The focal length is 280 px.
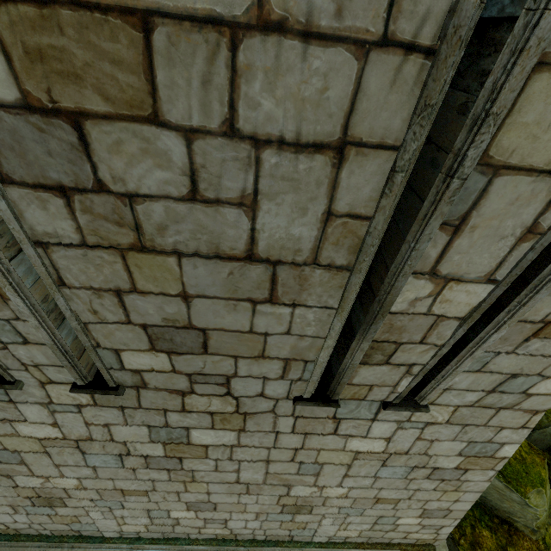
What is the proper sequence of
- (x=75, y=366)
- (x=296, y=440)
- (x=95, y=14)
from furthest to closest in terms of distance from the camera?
(x=296, y=440) > (x=75, y=366) > (x=95, y=14)

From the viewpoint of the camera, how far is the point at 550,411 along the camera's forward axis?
690 centimetres

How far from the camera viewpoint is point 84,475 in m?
3.81

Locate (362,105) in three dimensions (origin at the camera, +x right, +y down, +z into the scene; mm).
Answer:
(354, -688, 1115)

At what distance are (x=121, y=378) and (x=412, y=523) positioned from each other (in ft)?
18.5

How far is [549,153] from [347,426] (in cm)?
305

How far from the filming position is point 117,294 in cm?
188

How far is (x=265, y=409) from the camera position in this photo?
3006 millimetres

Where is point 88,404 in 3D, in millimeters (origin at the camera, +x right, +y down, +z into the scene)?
(-2002, 1376, 2945)

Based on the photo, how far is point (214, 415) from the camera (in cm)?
306

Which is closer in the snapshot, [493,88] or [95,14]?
[95,14]

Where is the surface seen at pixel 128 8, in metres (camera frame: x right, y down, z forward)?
(-0.49, -0.90, 0.92)

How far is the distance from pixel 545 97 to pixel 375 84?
68 centimetres

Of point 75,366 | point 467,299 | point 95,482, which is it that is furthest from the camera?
point 95,482

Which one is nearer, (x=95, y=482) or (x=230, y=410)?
(x=230, y=410)

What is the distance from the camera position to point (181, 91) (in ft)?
3.56

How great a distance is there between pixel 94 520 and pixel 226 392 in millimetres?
4324

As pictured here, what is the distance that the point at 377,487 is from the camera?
409 centimetres

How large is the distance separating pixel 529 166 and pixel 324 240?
0.99 metres

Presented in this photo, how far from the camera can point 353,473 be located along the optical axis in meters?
3.83

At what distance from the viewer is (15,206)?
1.43 metres

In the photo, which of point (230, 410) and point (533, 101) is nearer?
point (533, 101)

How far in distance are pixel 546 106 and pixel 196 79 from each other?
1395 millimetres
